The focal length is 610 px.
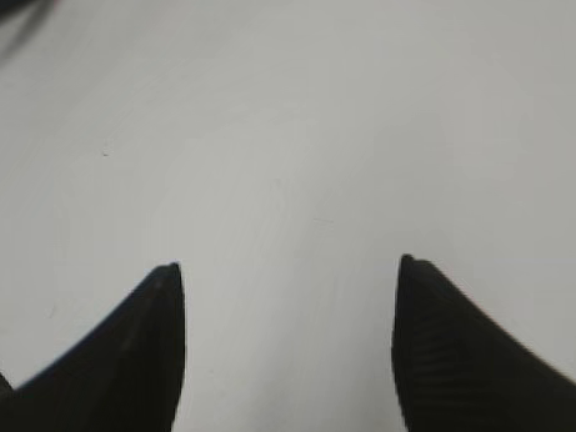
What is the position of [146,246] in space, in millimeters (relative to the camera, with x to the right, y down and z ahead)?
(-85, 18, 373)

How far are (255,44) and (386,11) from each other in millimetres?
118

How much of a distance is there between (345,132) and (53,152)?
0.647ft

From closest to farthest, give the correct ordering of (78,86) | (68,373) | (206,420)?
1. (68,373)
2. (206,420)
3. (78,86)

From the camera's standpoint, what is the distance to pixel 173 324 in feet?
0.36

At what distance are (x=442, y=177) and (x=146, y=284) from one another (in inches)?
13.12

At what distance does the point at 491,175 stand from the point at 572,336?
116mm

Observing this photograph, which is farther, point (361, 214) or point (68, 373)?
point (361, 214)

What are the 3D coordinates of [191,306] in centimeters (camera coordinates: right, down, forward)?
(-5.5, 5.1, 35.5)

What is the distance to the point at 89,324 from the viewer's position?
0.34 metres

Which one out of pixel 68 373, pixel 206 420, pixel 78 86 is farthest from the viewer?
pixel 78 86

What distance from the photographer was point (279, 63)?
18.23 inches

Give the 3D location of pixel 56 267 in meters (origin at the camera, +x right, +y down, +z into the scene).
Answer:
(-0.134, 0.030, 0.361)

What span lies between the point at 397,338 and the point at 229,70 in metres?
0.37

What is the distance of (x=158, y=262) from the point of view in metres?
0.37

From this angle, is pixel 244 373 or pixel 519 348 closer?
pixel 519 348

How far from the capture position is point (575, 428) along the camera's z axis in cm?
6.9

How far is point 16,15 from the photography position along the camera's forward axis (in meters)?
0.47

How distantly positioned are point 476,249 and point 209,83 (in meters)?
0.22

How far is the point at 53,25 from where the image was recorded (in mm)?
468

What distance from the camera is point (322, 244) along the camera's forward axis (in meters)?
0.38

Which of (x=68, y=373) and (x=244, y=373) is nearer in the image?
(x=68, y=373)

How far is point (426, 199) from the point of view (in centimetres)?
40.3
